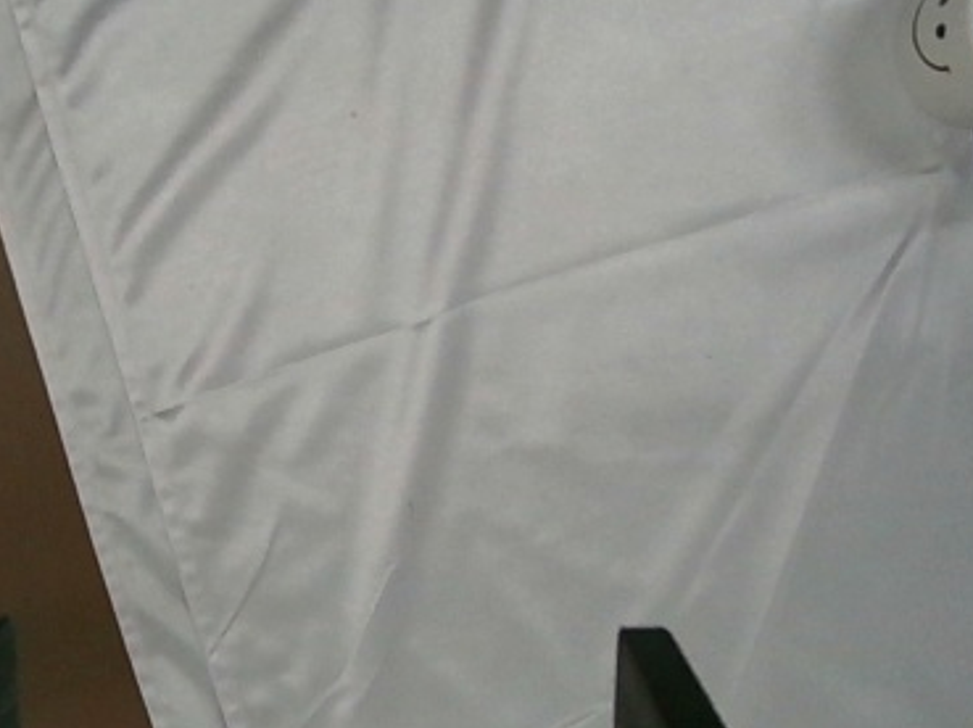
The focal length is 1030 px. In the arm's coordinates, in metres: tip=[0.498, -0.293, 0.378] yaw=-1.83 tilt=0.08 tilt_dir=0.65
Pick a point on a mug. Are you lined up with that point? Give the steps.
Mug: at (937, 38)
Spot straight below the gripper: (408, 372)
Offset right in the image ≈ 0.249 m
Offset up in the image ≈ 0.157 m
Image right, in the arm's axes = (cos(yaw), sin(yaw)) = (cos(-1.83), sin(-1.83)) = (-0.256, -0.967)
Image up, in the arm's axes = (-sin(yaw), cos(yaw)) = (0.967, -0.256)
Move = offset right × image right + offset up × image up = 0.249 × (-0.256, -0.967) + 0.157 × (0.967, -0.256) = (0.088, -0.281) m
Target = tip + move = (0.498, -0.293) + (0.088, -0.281) = (0.586, -0.574) m
Distance to move = √(0.088² + (-0.281)²) = 0.294 m
Lined up (within 0.02 m)? 0.294 ≥ 0.02, so no
